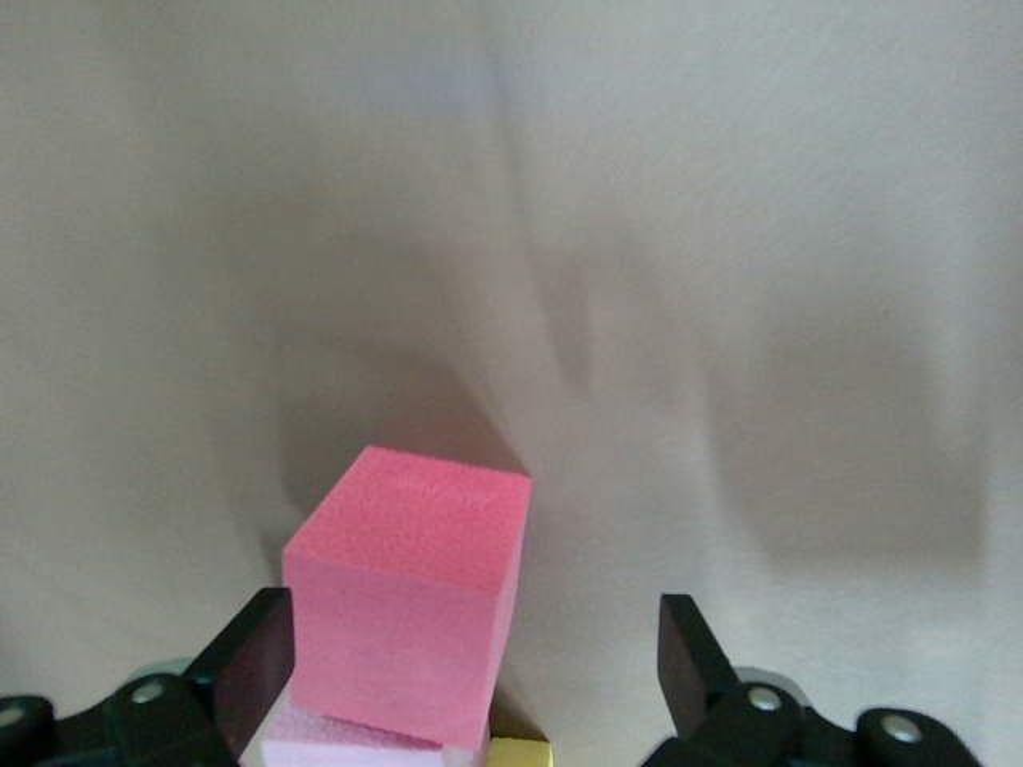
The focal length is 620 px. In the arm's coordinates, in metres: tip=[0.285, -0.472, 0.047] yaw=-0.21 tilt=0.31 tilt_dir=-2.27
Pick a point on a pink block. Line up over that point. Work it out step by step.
Pink block: at (411, 596)
Where the gripper would land: (477, 624)
Gap right in the picture ≈ -0.018 m
Gap up in the picture ≈ 0.007 m
Picture right, in the arm's axes = (cos(yaw), sin(yaw)) = (cos(-0.21), sin(-0.21)) = (0.978, -0.208)
Picture up, in the arm's axes = (-sin(yaw), cos(yaw)) = (0.208, 0.978)
Move = gap right × picture right + gap up × picture up = -0.018 × (0.978, -0.208) + 0.007 × (0.208, 0.978) = (-0.016, 0.011) m
Target = tip + move = (0.285, -0.472) + (-0.016, 0.011) = (0.269, -0.461) m
Distance to move = √((-0.016)² + 0.011²) = 0.019 m
Already lined up (within 0.02 m)? 0.019 < 0.02, so yes
